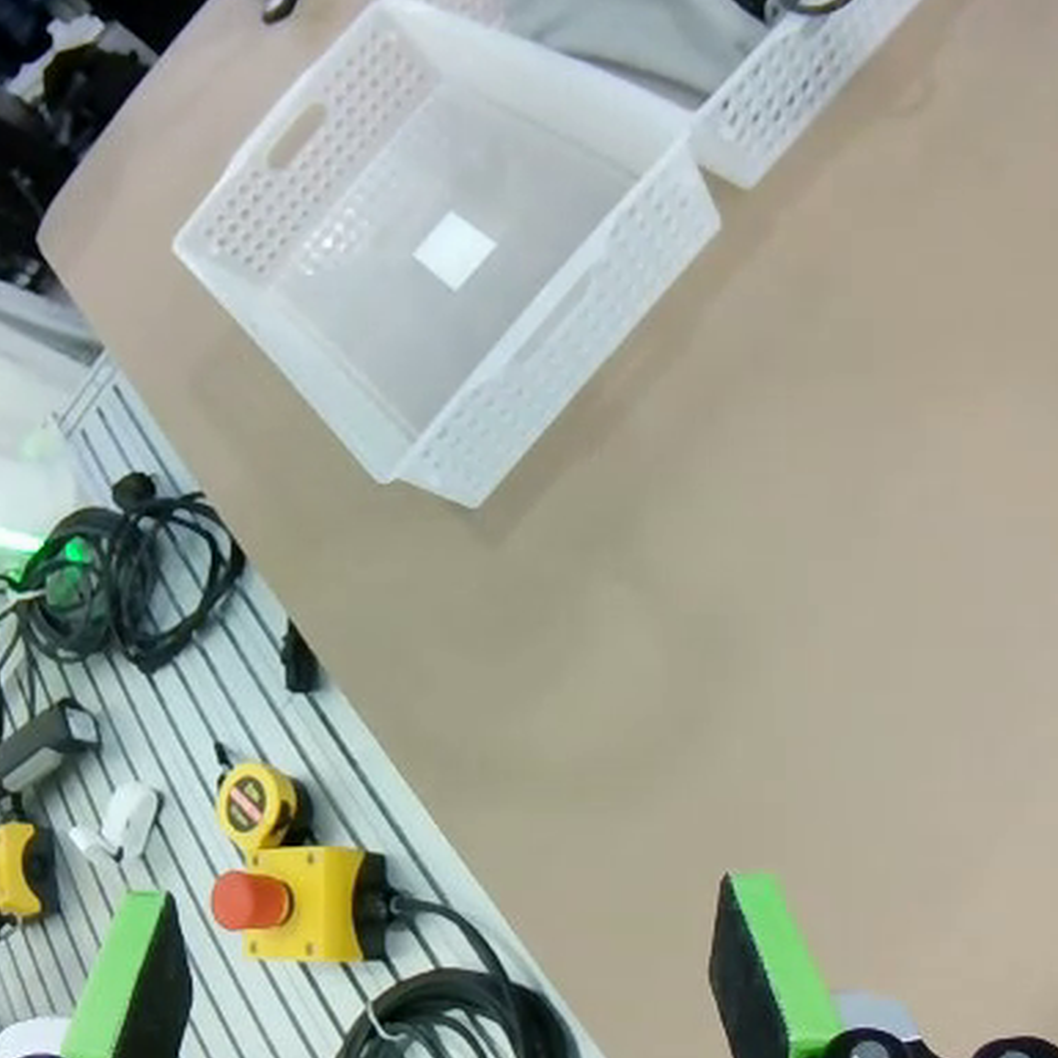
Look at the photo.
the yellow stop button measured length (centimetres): 11.0
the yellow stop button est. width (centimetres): 7.0
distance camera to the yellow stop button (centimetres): 60.5
